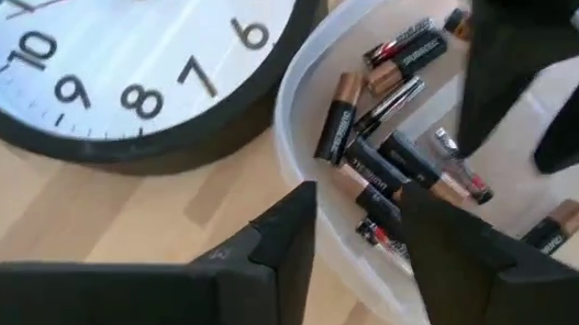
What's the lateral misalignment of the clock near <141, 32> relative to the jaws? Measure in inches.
4.5 in left
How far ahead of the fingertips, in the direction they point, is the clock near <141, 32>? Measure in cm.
10.7 cm
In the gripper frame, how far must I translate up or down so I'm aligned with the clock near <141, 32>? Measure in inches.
1.7 in up
